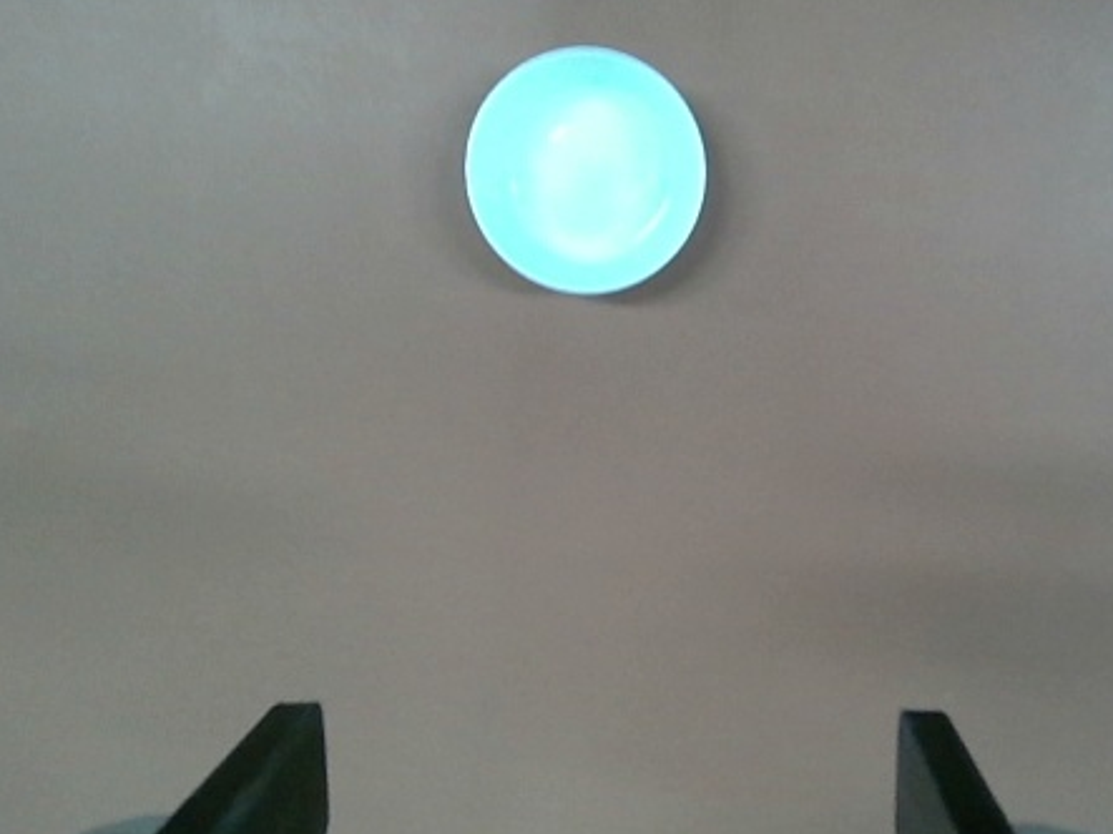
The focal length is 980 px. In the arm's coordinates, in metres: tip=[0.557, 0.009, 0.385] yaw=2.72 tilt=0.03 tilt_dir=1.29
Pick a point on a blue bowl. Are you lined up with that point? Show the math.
Blue bowl: pixel (584, 172)
Going straight down, the gripper lands at: (655, 387)
Gap right in the image: about -0.035 m
Gap up in the image: about 0.117 m
Image right, in the arm's axes = (cos(yaw), sin(yaw)) = (cos(2.72), sin(2.72)) = (-0.912, 0.409)
Image up, in the arm's axes = (-sin(yaw), cos(yaw)) = (-0.409, -0.912)
Move = gap right * image right + gap up * image up = -0.035 * (-0.912, 0.409) + 0.117 * (-0.409, -0.912) = (-0.016, -0.121) m
Goal = tip + move = (0.557, 0.009) + (-0.016, -0.121) = (0.541, -0.112) m
Length of the move = sqrt((-0.016)^2 + (-0.121)^2) = 0.122 m
Lined up (within 0.02 m)? 0.122 >= 0.02, so no
